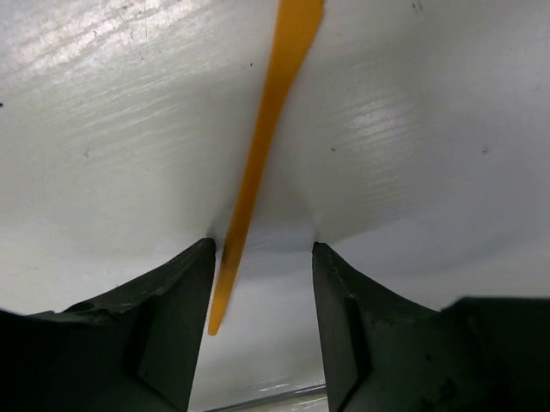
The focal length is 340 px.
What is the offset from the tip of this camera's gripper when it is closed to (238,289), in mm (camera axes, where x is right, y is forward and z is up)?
(-12, 17, -23)

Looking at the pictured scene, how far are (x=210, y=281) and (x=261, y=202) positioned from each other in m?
0.040

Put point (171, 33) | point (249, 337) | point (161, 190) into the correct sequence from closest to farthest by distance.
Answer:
point (171, 33) < point (161, 190) < point (249, 337)

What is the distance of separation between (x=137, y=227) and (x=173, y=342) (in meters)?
0.065

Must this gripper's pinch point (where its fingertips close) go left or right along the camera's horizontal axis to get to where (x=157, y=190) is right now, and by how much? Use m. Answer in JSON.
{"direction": "left", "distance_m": 0.040}

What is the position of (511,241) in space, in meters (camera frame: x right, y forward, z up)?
(0.112, 0.159, -0.015)

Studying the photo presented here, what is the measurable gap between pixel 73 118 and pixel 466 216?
16.2 centimetres

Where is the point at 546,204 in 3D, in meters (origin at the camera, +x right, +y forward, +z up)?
(0.120, 0.148, 0.002)

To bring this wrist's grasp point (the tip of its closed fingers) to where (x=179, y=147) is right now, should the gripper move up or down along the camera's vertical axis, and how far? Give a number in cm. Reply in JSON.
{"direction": "up", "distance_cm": 3.9}

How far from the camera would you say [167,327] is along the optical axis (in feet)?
0.289

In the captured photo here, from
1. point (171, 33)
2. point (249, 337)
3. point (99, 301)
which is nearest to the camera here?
point (99, 301)

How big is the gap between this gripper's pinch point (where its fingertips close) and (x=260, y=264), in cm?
1.3

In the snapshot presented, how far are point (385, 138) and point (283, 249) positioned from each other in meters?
0.065

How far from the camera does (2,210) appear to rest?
0.443ft

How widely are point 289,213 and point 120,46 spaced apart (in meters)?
0.085

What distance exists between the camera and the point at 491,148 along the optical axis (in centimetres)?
13.1

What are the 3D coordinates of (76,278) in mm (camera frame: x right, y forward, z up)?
(-94, 157, -33)

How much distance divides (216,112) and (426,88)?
7.4 cm

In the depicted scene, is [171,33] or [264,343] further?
[264,343]

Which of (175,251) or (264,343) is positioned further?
(264,343)

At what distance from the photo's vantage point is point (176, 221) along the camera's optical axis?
142 mm

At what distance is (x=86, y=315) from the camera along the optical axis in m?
0.063

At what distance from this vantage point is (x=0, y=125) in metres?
0.116

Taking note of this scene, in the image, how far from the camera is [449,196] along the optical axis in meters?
0.142

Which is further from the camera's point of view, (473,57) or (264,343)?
(264,343)

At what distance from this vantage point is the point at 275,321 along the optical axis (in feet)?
0.595

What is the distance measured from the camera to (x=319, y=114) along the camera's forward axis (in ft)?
0.394
